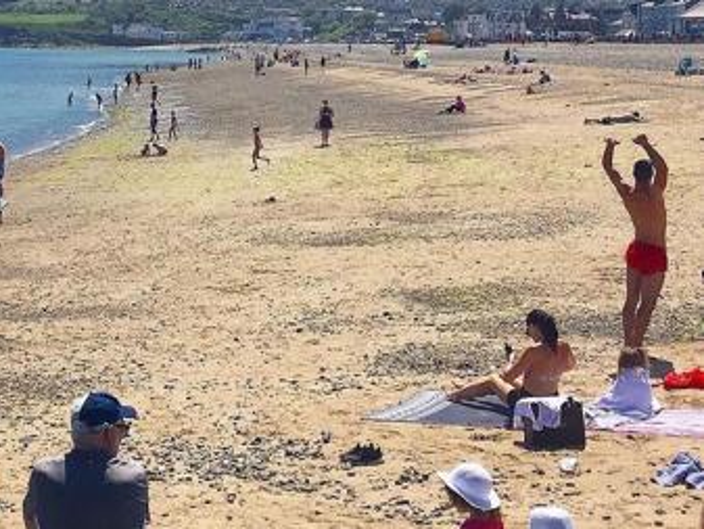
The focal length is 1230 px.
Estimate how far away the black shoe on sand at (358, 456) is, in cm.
953.9
